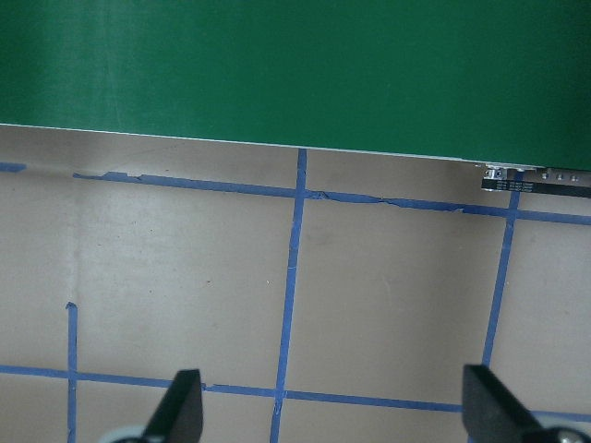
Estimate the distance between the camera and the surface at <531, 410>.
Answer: 518 mm
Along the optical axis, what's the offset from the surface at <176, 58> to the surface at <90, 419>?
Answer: 134 mm
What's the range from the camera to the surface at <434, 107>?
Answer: 391 mm
